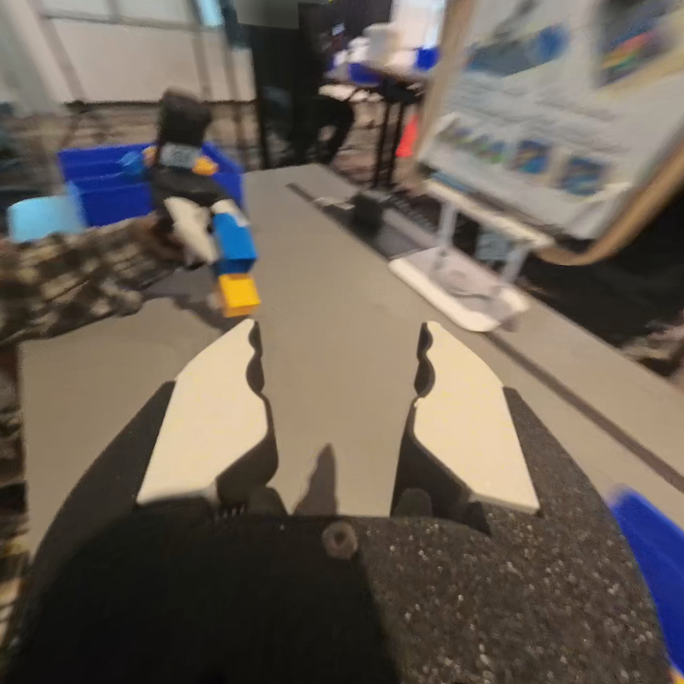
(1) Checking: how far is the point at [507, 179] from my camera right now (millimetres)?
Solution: That's 386 millimetres.
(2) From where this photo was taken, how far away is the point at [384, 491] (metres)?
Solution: 0.301 metres.
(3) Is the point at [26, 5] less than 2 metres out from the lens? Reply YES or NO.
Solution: NO
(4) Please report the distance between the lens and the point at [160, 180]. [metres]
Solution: About 0.326 metres.
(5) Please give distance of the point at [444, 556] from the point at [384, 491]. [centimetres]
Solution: The distance is about 28.3 centimetres.
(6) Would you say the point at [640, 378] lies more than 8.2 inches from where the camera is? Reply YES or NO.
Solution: YES
